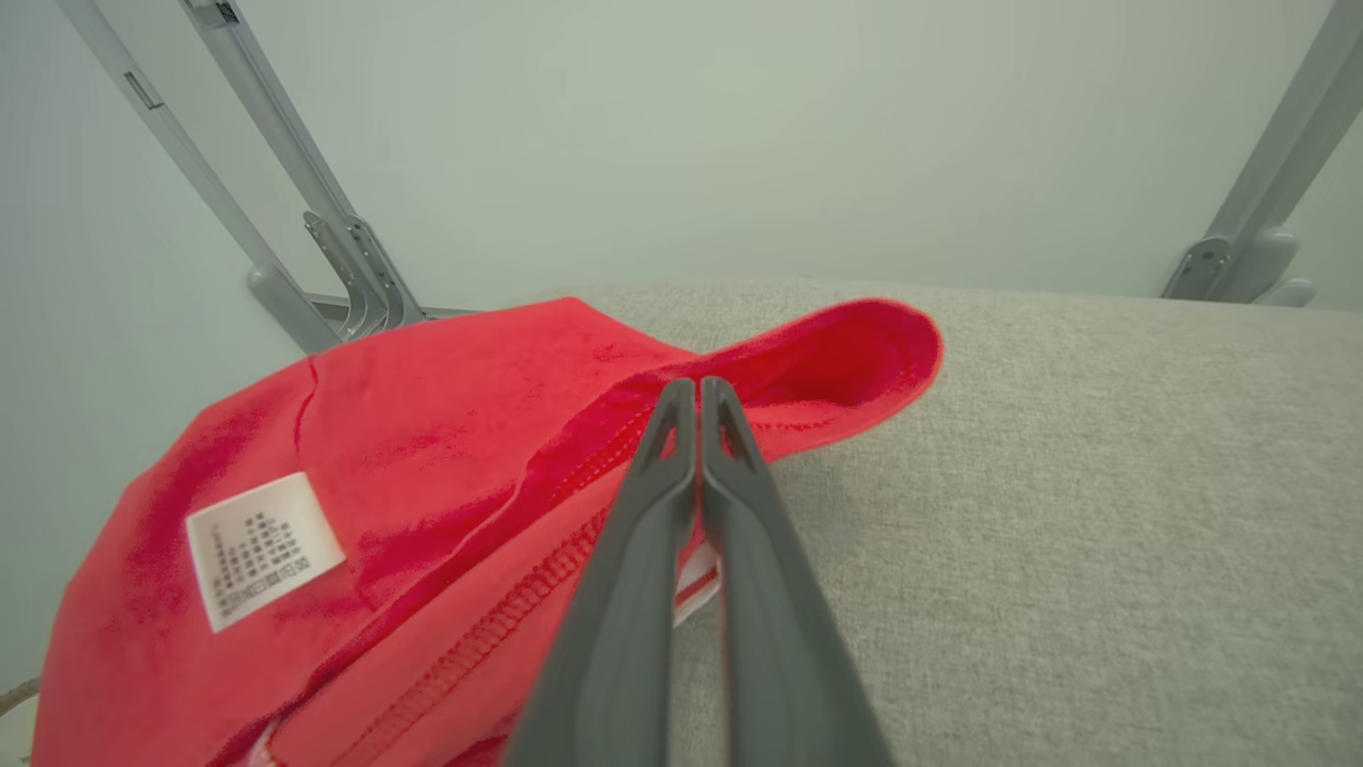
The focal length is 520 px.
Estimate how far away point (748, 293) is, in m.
0.289
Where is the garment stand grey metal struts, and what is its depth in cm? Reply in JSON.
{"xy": [321, 235], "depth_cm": 69.1}
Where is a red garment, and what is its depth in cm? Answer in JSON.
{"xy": [426, 426], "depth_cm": 16.0}
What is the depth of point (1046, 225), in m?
0.482
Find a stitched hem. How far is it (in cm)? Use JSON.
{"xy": [555, 485], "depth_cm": 14.7}
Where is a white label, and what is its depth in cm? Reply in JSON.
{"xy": [264, 550], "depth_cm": 13.3}
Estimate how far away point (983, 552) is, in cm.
15.8
